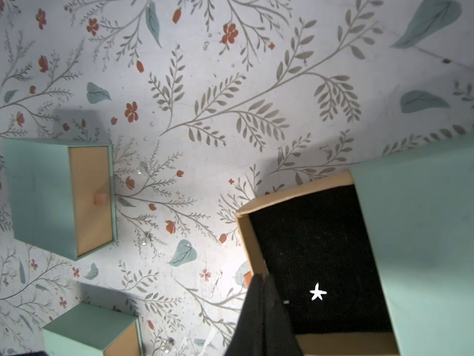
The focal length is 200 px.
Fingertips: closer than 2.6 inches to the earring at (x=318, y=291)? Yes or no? Yes
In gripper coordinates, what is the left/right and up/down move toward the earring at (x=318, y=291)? Right: 1.2 inches and down: 1.1 inches
